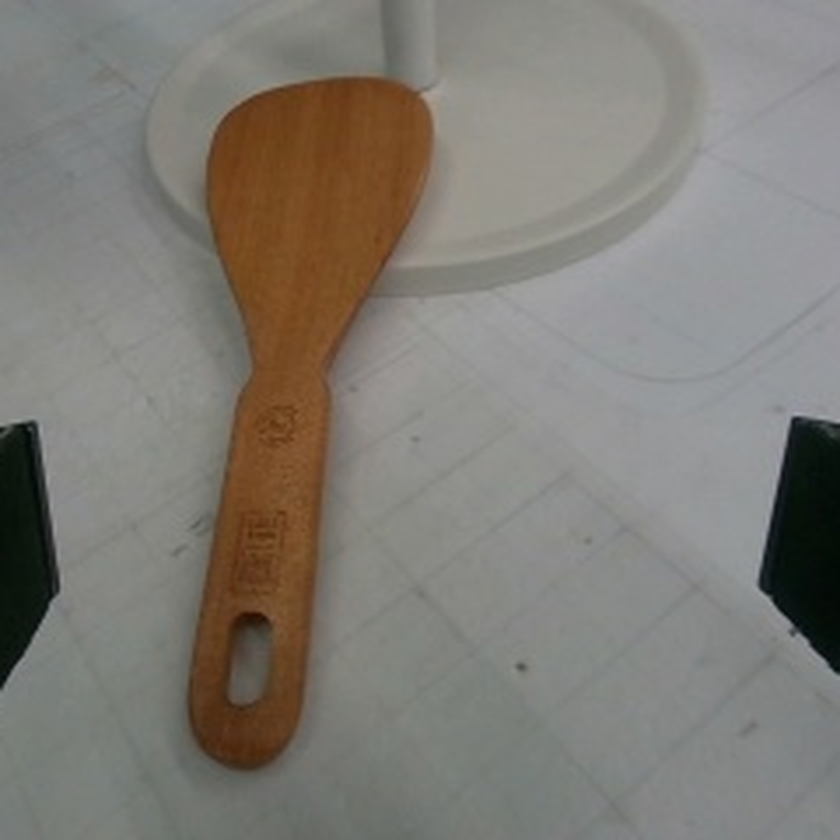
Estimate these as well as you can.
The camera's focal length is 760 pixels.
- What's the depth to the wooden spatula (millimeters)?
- 246 mm.
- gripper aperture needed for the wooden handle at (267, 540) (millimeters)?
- Just about 24 mm.
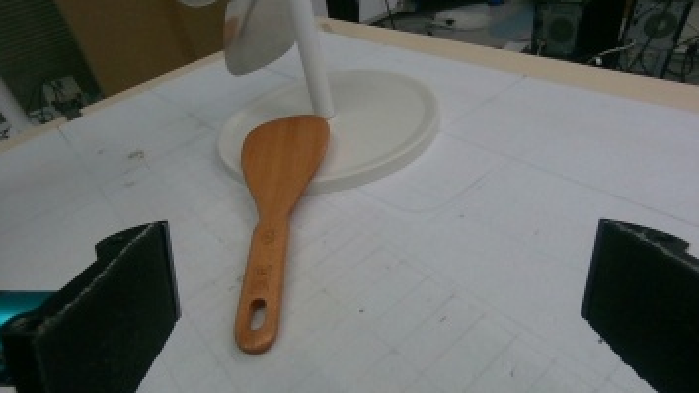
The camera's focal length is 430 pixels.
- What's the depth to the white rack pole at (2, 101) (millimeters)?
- 2018 mm.
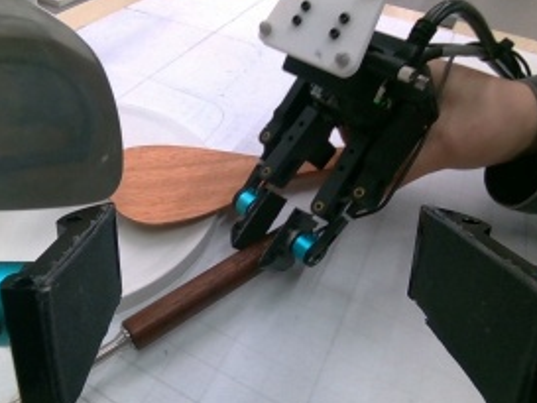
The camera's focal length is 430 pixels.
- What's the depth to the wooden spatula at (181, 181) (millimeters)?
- 287 mm.
